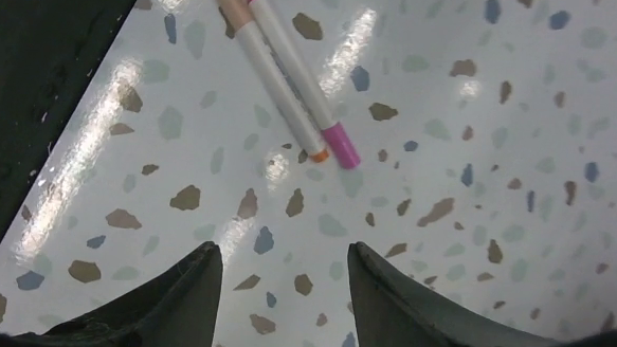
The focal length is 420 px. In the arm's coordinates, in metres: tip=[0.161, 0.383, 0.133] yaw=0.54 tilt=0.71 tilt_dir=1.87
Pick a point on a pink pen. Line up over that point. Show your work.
Pink pen: pixel (260, 4)
Where the gripper would land: (245, 195)
Error right in the picture ≈ 0.009 m
Error up in the picture ≈ 0.112 m
Picture right, in the arm's axes = (cos(yaw), sin(yaw)) = (cos(0.54), sin(0.54)) = (0.858, 0.514)
Picture up, in the arm's axes = (-sin(yaw), cos(yaw)) = (-0.514, 0.858)
Move = error right × picture right + error up × picture up = 0.009 × (0.858, 0.514) + 0.112 × (-0.514, 0.858) = (-0.050, 0.101) m
Goal = tip + move = (0.161, 0.383) + (-0.050, 0.101) = (0.111, 0.484) m
Length of the move = √((-0.050)² + 0.101²) = 0.113 m
Lined up before the move (within 0.02 m)? 0.113 ≥ 0.02, so no
